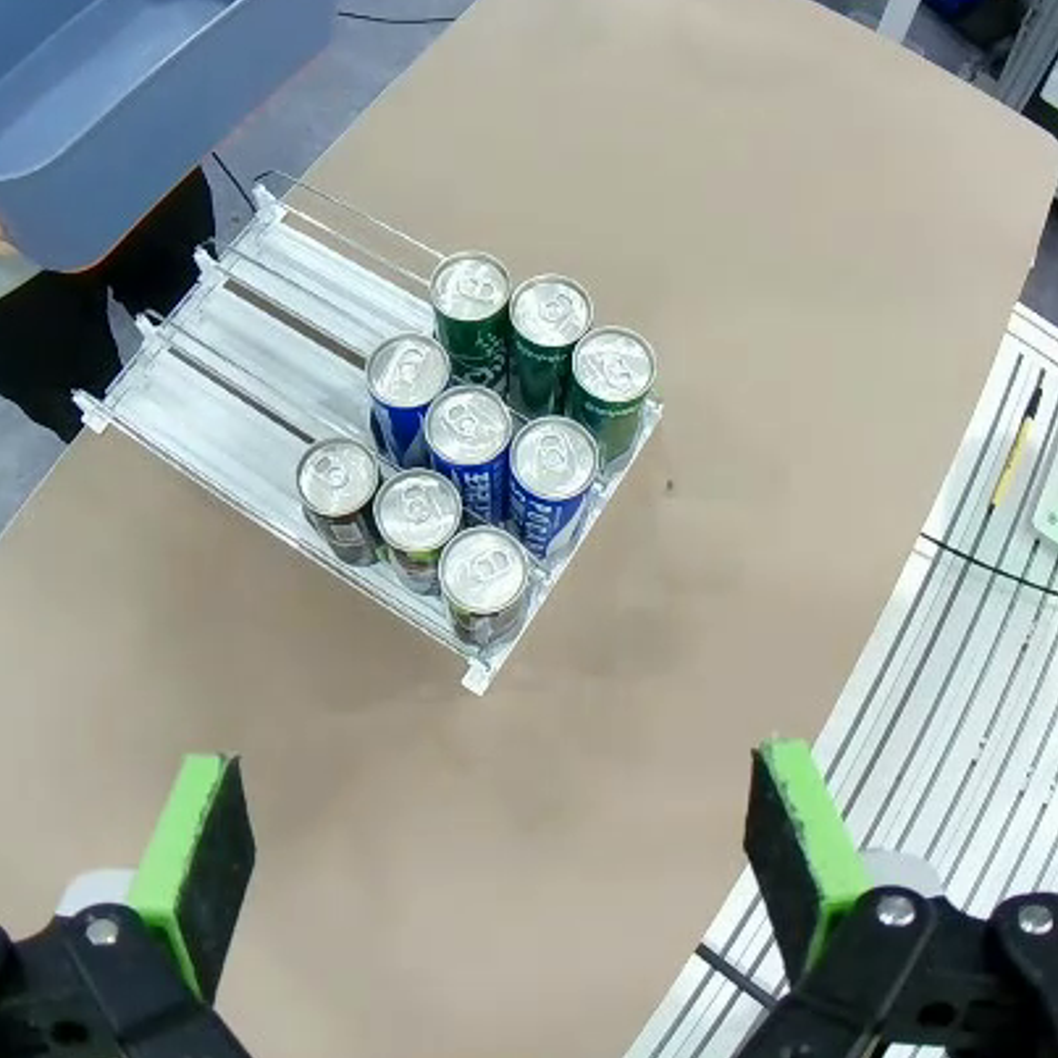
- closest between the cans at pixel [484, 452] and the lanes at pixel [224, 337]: the cans
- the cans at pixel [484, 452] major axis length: 2.8 inches
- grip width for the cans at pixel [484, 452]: 1.9 inches
